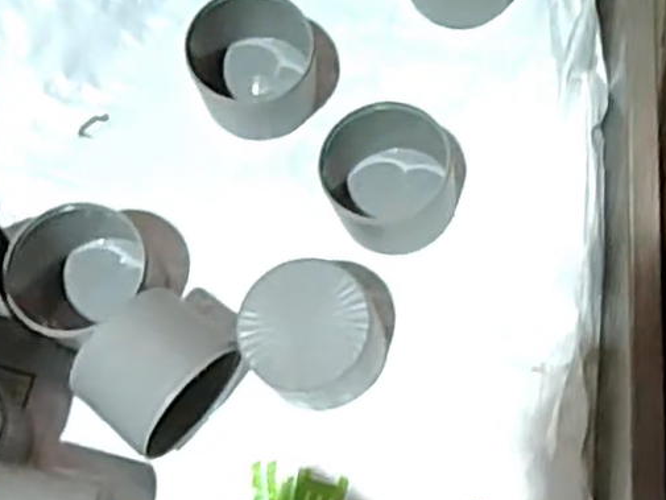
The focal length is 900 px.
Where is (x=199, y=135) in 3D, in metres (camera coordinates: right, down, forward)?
(-0.119, -0.105, 0.837)

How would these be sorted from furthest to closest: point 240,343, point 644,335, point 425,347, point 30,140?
point 30,140, point 425,347, point 240,343, point 644,335

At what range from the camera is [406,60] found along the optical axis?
2.768 ft

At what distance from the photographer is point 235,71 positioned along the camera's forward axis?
33.28 inches

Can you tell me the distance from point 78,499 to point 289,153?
33.9cm

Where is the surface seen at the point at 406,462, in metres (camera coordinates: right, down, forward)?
(0.061, 0.170, 0.721)

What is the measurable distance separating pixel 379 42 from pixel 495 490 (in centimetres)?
41.7

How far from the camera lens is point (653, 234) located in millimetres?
572

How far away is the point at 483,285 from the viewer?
0.769m

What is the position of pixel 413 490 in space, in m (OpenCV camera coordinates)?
(0.065, 0.189, 0.709)

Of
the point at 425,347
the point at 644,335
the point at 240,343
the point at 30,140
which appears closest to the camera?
the point at 644,335

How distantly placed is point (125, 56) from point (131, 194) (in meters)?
0.136

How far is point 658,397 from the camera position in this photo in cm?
54.2

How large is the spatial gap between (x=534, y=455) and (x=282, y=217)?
296 mm

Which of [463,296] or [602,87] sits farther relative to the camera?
[463,296]

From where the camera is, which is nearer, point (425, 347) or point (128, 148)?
point (425, 347)

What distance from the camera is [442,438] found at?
0.725m

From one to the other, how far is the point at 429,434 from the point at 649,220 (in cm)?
26.0

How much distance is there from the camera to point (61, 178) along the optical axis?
0.834 metres

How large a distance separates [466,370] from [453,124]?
0.232m

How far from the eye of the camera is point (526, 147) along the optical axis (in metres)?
0.811

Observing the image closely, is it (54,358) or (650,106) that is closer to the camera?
(650,106)

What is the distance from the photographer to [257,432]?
744 mm
